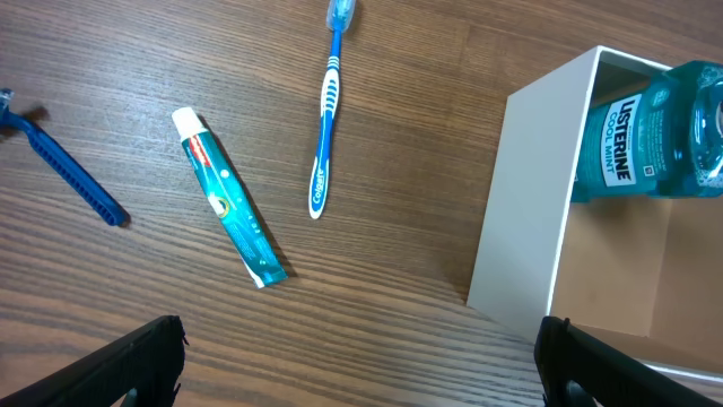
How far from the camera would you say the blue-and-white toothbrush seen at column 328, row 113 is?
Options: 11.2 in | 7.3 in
11.2 in
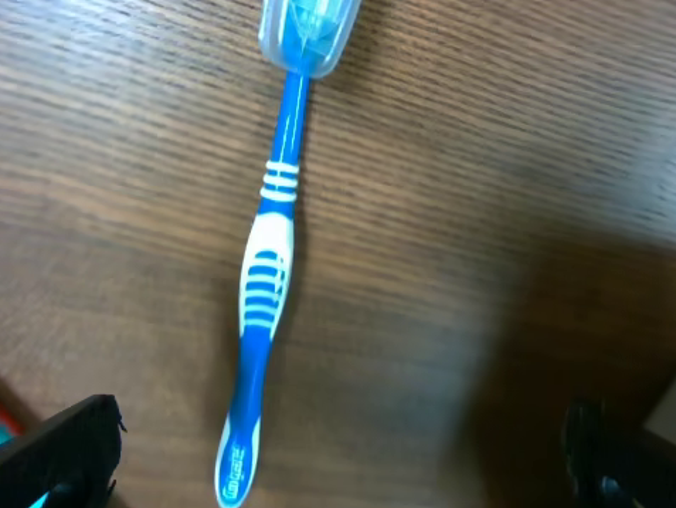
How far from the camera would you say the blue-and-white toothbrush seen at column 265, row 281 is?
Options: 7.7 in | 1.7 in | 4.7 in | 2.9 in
4.7 in
